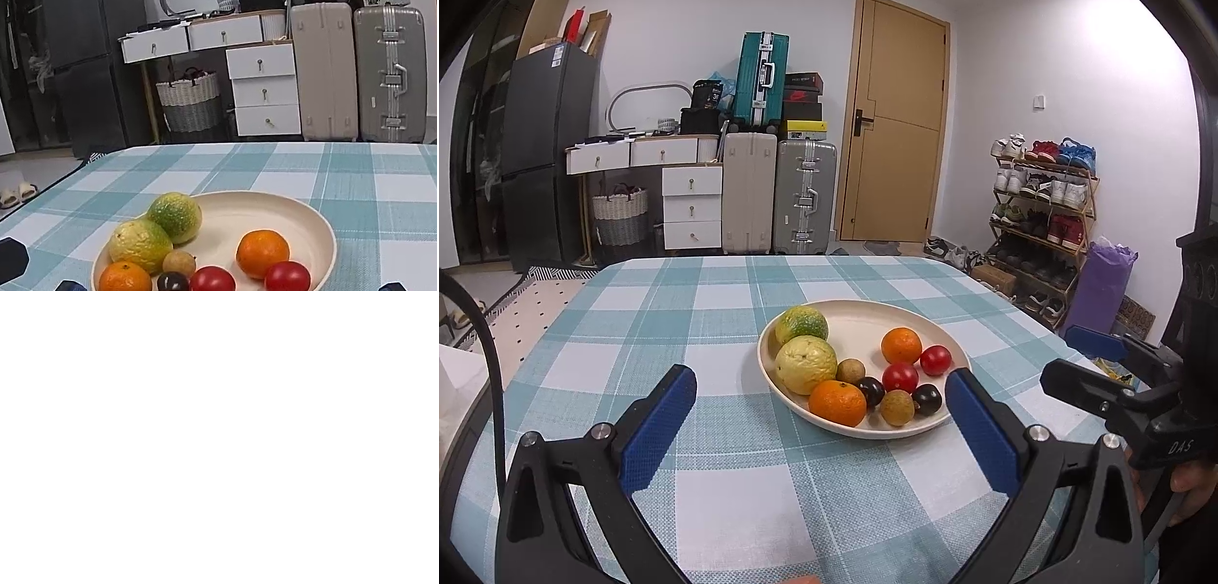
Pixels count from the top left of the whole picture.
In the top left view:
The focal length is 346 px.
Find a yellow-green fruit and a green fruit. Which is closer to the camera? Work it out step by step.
Yellow-green fruit: pixel (140, 245), depth ≈ 27.2 cm
Green fruit: pixel (175, 217), depth ≈ 31.4 cm
Comparison: 27.2 < 31.4
Closer: yellow-green fruit
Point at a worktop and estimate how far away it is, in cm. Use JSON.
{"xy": [413, 207], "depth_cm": 33.8}
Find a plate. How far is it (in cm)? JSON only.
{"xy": [306, 222], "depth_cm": 31.3}
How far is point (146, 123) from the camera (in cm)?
226.3
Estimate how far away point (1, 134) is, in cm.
267.5
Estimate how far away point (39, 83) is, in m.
2.34
